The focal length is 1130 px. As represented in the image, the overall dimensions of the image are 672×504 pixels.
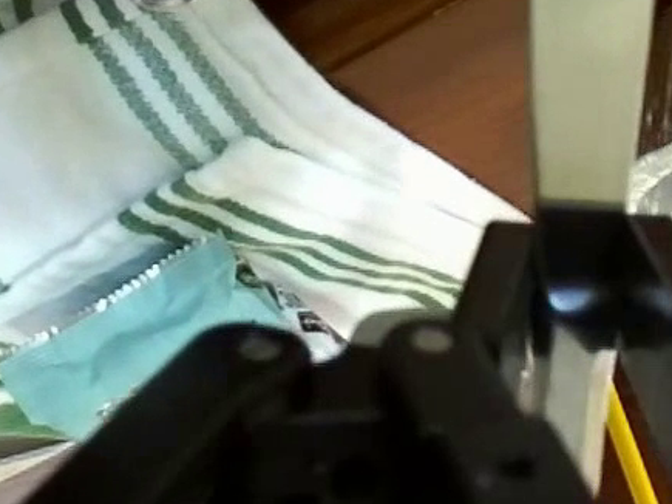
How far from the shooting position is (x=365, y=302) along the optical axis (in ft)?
1.606

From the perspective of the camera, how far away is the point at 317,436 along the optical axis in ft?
0.364

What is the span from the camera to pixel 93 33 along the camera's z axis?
33.6cm

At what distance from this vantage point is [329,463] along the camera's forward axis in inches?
4.49

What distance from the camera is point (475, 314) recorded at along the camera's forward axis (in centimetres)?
13.6

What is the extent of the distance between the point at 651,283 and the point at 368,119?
0.223m

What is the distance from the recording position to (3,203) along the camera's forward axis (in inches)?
14.65

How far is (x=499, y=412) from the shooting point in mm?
106

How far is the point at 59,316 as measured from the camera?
1.329 ft

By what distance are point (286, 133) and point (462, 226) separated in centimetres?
12.2

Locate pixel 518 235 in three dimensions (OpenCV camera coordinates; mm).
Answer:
(25, -2, 156)

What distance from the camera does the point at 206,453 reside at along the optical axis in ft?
0.352

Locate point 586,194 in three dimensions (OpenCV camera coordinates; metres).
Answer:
(0.035, -0.008, 0.157)

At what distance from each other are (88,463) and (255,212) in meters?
0.275

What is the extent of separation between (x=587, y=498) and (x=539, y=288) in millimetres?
61

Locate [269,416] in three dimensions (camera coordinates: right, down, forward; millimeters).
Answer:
(-6, 16, 113)
